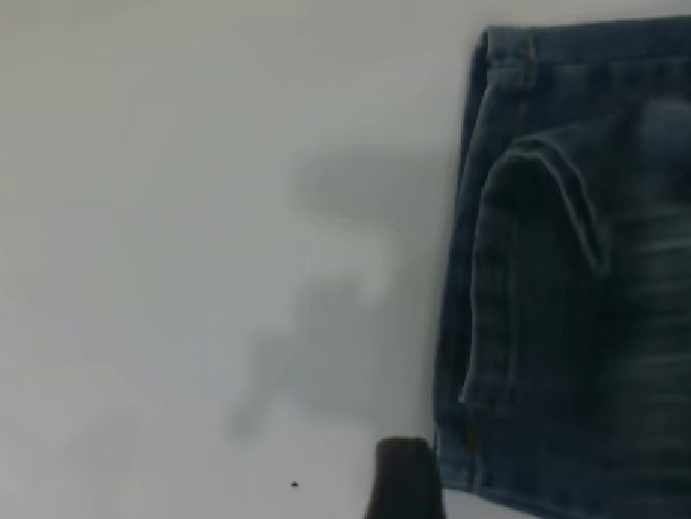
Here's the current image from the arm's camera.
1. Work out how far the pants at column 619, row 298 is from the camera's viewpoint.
approx. 35.7 centimeters
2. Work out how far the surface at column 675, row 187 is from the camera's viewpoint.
approx. 36.1 centimeters
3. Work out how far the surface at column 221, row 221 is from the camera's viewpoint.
approx. 38.2 centimeters
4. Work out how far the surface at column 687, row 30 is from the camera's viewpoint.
approx. 37.0 centimeters
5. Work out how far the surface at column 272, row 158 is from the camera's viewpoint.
approx. 38.2 centimeters
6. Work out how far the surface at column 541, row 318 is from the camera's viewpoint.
approx. 35.9 centimeters
